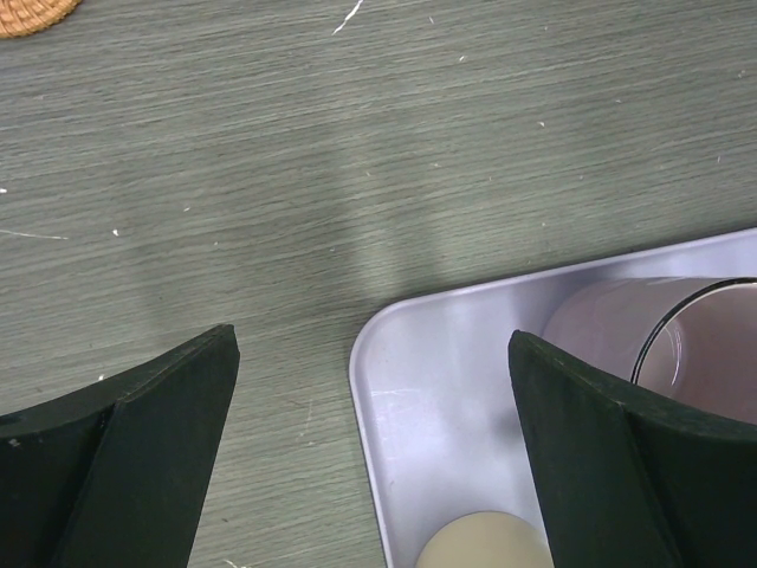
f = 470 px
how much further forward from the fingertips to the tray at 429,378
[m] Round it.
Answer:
around 0.03 m
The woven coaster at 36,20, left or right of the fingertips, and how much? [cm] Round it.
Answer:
left by 16 cm
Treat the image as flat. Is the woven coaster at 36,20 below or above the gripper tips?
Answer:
above
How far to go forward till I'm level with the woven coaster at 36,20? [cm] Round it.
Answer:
around 15 cm
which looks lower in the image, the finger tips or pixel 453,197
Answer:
the finger tips
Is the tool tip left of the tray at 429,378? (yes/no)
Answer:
yes
